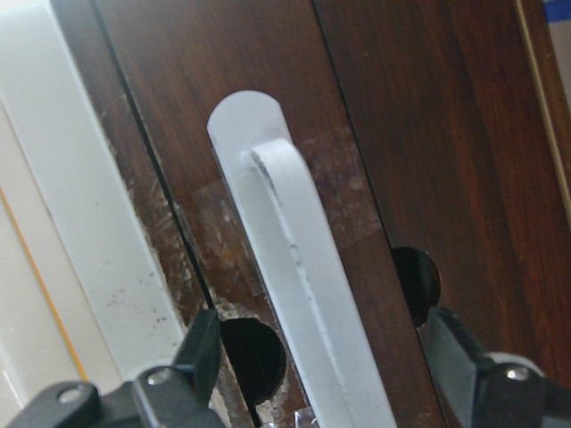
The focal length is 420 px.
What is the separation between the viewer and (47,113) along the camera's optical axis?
153mm

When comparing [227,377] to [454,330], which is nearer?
[454,330]

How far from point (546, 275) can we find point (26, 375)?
233mm

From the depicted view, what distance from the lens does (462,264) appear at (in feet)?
0.65

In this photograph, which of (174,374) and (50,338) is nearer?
(174,374)

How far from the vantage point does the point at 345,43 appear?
17.7cm

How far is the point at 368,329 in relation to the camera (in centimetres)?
18.7

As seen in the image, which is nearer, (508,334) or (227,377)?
(227,377)

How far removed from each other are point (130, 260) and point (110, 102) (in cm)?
6.1

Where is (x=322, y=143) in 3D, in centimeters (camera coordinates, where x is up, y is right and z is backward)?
(2.9, 1.3, -17.7)

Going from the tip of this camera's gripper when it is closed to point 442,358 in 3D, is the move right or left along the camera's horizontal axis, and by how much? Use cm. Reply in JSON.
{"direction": "right", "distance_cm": 3.5}

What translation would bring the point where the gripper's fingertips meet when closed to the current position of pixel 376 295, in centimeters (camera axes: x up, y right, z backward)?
(0.1, 2.6, -2.8)

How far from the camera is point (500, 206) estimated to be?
0.20 metres

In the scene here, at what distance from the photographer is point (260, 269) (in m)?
0.17

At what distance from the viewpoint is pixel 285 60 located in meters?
0.17

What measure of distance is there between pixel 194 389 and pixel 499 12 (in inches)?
7.90

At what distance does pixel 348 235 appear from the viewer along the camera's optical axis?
18.2cm

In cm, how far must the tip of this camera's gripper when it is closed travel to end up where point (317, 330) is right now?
0.9

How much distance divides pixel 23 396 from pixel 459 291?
0.614 feet

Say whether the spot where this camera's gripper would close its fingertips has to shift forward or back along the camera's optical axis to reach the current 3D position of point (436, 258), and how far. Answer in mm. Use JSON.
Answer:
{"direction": "forward", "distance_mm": 34}

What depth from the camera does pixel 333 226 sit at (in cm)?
18.0

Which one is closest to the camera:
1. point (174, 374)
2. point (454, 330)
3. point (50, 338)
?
point (174, 374)

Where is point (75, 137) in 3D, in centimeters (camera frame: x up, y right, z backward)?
(2.8, -8.1, -15.6)

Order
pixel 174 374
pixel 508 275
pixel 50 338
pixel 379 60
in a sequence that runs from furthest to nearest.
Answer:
pixel 508 275, pixel 379 60, pixel 50 338, pixel 174 374

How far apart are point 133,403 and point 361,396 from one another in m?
0.08

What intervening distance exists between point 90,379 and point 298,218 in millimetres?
105

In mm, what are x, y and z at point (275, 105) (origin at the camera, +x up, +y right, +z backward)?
(43, -7, -167)
